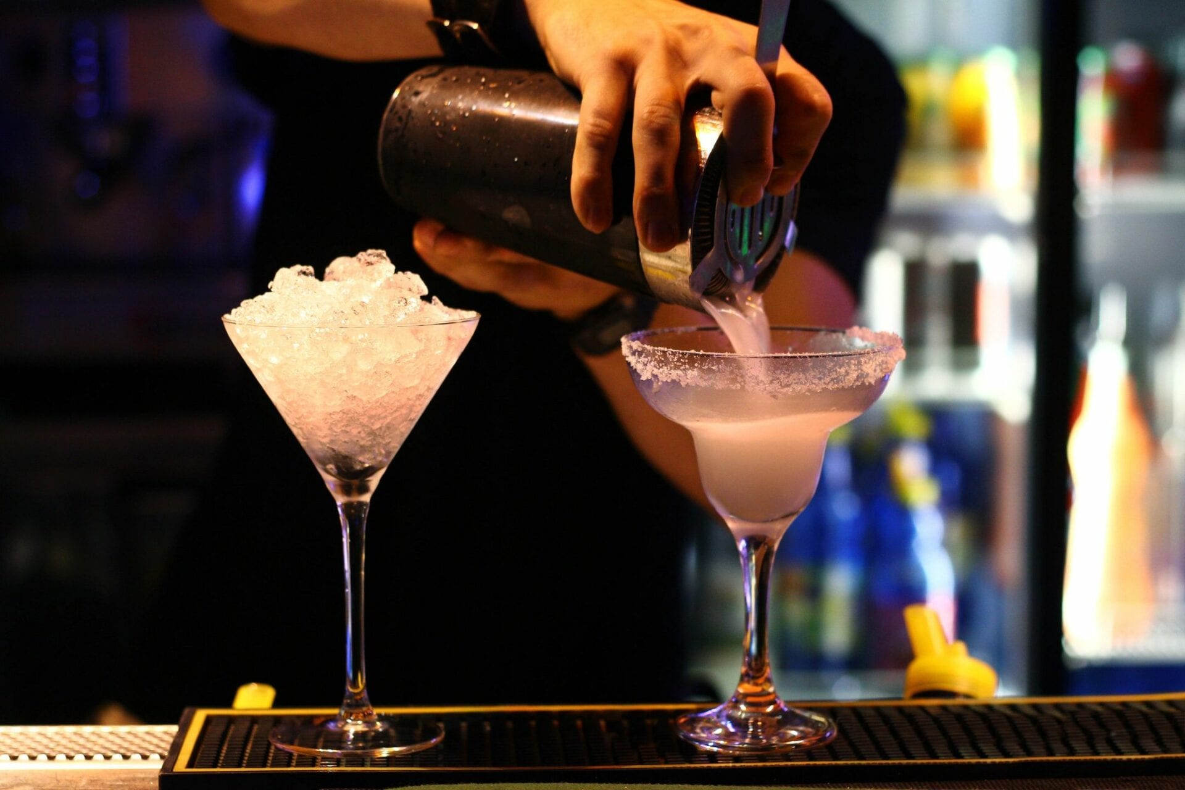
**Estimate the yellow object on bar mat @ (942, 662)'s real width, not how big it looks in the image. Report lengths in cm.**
Approximately 3.3 centimeters.

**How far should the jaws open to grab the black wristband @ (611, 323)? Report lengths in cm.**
Approximately 2.3 centimeters.

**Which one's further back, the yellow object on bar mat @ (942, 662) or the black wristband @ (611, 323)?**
The black wristband.

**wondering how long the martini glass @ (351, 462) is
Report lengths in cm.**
Approximately 16.6 centimeters.

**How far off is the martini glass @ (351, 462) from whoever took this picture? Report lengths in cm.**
Approximately 77.2 centimeters.

